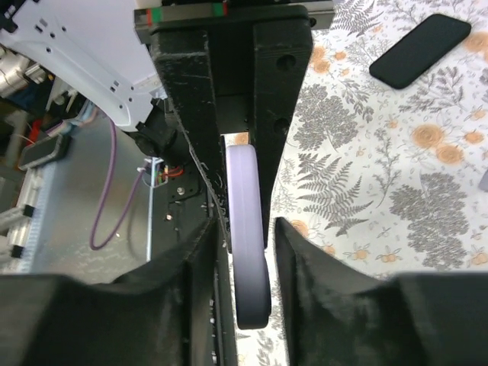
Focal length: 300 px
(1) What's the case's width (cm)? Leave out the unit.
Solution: 1.2
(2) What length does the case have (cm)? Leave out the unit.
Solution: 7.2
